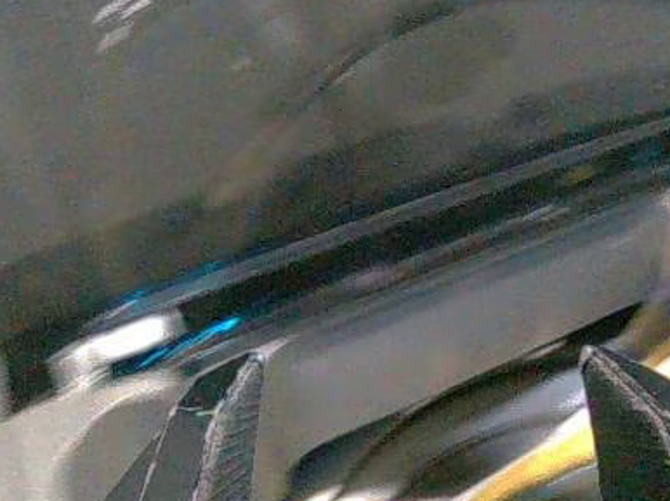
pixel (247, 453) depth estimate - 9.8 centimeters.
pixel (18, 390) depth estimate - 25.4 centimeters.
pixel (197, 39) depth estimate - 26.8 centimeters.
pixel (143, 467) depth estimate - 7.9 centimeters.
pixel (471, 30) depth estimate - 32.1 centimeters.
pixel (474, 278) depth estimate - 33.2 centimeters.
